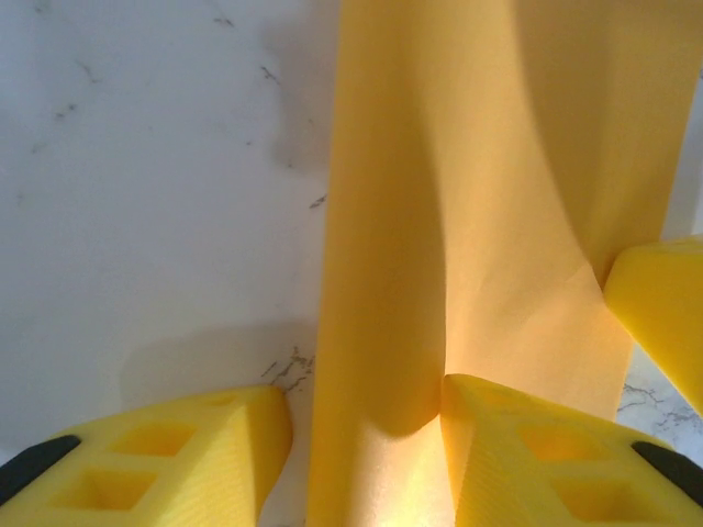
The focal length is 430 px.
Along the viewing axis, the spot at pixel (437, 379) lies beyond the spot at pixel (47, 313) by 2.4 centimeters.
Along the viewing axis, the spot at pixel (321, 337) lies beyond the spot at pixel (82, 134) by 2.1 centimeters.
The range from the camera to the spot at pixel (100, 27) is 6.3 centimeters.
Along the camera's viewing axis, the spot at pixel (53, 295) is 7.0 centimeters out.
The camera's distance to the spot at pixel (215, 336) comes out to 8.0 centimeters.
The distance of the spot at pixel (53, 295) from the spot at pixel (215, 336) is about 2.7 centimeters.
